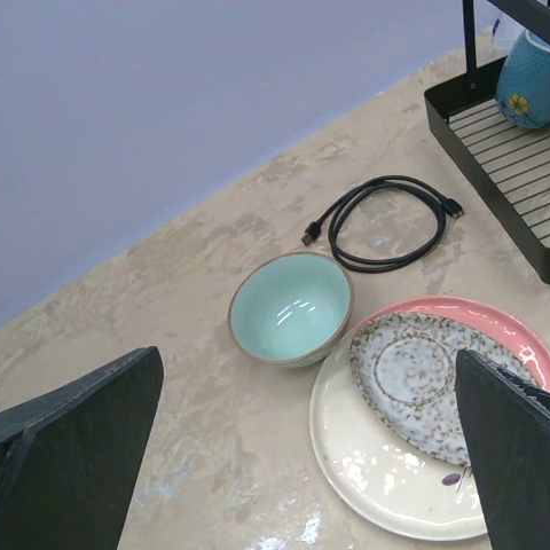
Q: If this image were projected onto a see-through screen, is the grey speckled oval dish at pixel column 407, row 344 on the left or right for viewers behind the screen?
(A) right
(B) left
A: (B) left
Q: To reach the cream-and-pink plate at pixel column 407, row 489 from the image centre, should the gripper move away from or towards the image's right edge?
(A) towards
(B) away from
A: (A) towards
